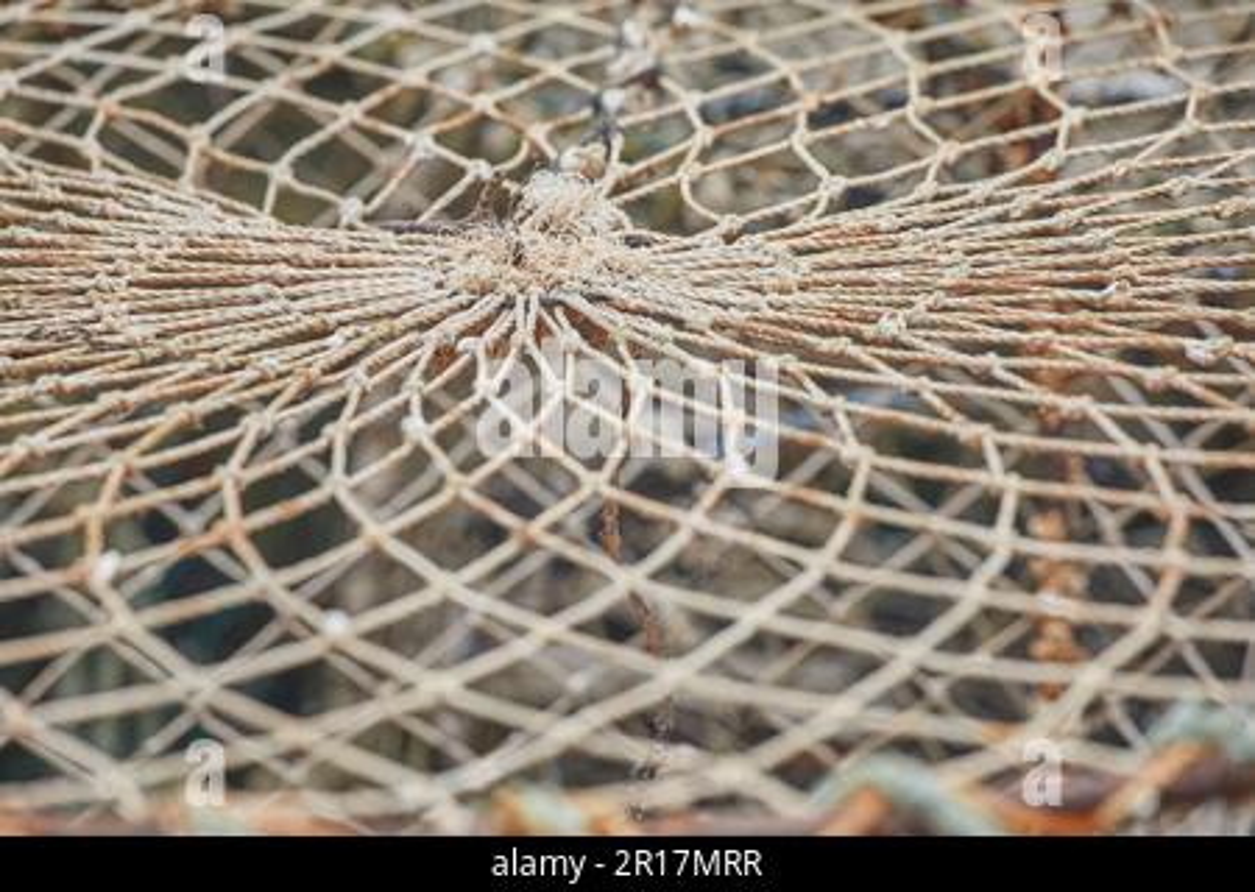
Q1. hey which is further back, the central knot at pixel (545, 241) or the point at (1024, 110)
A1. The point at (1024, 110)

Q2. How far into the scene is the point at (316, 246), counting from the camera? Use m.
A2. 0.804 m

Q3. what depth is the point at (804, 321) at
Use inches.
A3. 29.3 in

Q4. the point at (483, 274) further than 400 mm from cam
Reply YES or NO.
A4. YES

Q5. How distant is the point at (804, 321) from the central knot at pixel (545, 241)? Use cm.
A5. 9.0 cm

